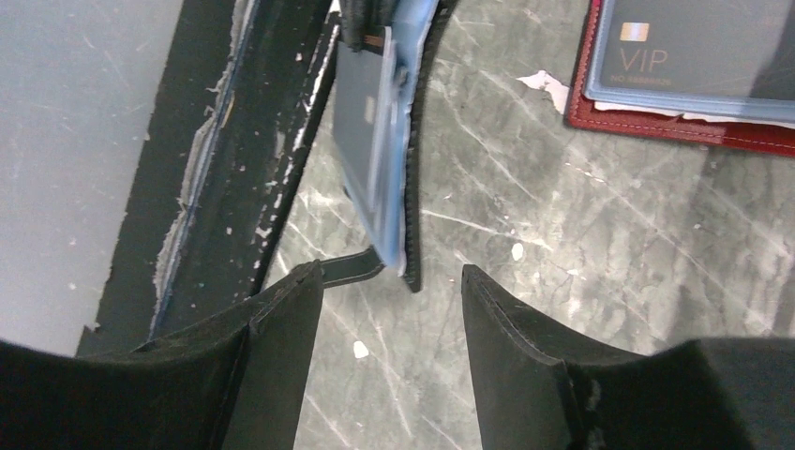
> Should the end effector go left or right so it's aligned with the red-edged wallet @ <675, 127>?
Right
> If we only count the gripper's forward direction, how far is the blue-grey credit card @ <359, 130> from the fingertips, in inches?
About 1.6 in
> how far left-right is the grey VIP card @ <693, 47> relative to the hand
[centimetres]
Right by 13.4 cm
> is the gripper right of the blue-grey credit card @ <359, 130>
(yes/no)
Yes
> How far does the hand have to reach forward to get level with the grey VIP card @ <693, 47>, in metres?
About 0.094 m
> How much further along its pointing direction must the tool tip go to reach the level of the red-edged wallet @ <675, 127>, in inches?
About 2.8 in
